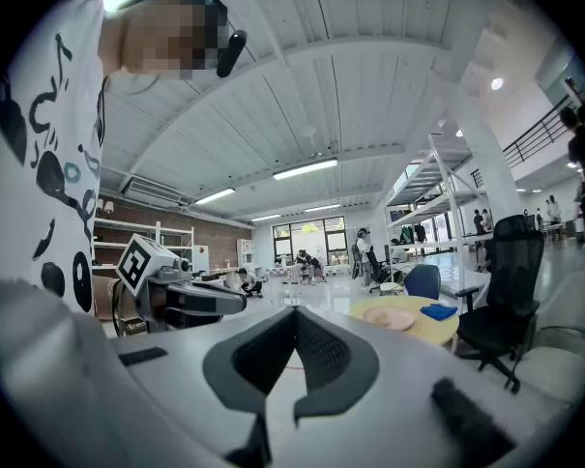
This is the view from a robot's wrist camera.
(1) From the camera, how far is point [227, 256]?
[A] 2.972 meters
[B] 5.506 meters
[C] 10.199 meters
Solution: B
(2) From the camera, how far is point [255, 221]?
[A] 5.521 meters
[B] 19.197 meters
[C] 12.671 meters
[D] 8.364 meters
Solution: A
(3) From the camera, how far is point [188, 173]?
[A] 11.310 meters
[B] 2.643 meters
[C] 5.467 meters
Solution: B
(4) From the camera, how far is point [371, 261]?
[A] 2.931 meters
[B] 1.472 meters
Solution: A
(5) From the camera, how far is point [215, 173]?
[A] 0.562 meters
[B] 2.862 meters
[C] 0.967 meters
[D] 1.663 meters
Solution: B
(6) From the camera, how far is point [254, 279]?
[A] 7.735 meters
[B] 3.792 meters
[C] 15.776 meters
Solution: B
